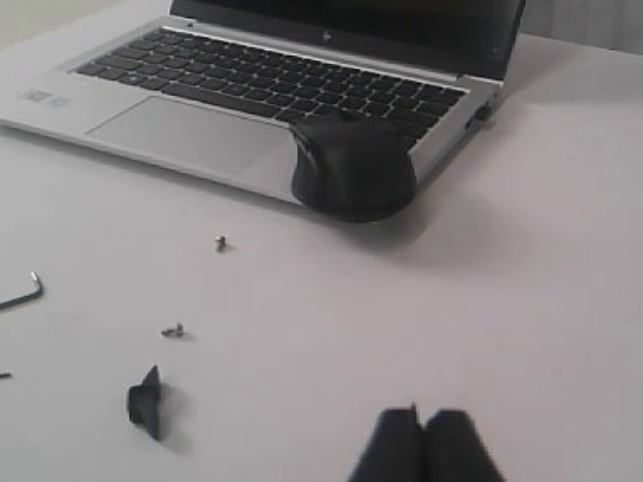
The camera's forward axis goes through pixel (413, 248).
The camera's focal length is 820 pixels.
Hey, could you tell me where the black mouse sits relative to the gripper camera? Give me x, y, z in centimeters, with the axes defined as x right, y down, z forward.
(-3.2, -4.3, 44.0)

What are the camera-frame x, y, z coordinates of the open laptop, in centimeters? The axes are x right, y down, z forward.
(-8.5, -13.4, 61.8)

